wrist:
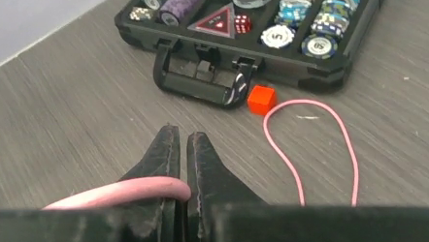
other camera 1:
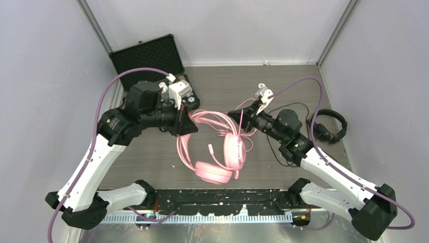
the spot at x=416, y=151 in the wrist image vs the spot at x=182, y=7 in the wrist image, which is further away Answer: Between the spot at x=416, y=151 in the wrist image and the spot at x=182, y=7 in the wrist image, the object deeper in the scene is the spot at x=182, y=7 in the wrist image.
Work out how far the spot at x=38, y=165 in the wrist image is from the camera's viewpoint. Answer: The range from the camera to the spot at x=38, y=165 in the wrist image is 53.0 cm.
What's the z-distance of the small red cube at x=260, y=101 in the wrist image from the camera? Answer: The image puts the small red cube at x=260, y=101 in the wrist image at a depth of 48.8 cm.
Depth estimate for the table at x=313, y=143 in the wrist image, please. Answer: The estimated depth of the table at x=313, y=143 in the wrist image from the camera is 46.8 cm.
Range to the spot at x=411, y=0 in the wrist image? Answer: The spot at x=411, y=0 in the wrist image is at a depth of 56.6 cm.
